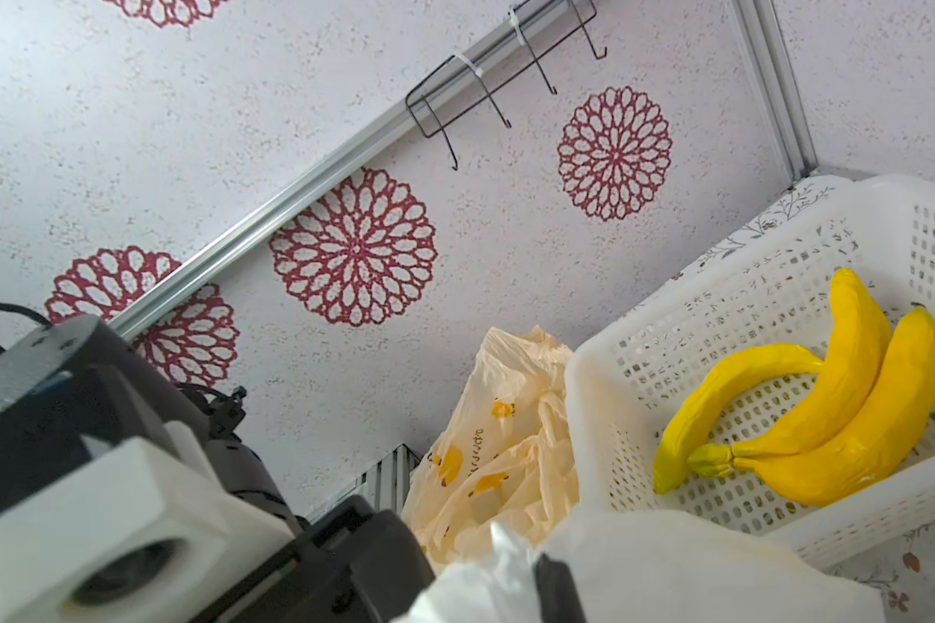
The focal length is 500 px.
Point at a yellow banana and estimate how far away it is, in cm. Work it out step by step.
Pixel: (757, 364)
Edges: (655, 460), (794, 345)
Span in pixels = √((794 − 655)² + (460 − 345)²) = 180 px
Actual span ≈ 16.7 cm
Depth = focal length × actual span ÷ span in pixels = 500 × 16.7 ÷ 180 = 46.4 cm
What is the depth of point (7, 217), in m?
0.564
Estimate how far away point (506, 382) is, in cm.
58.6
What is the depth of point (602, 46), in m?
0.650
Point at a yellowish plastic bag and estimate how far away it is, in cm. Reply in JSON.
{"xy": [498, 467], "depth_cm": 49.2}
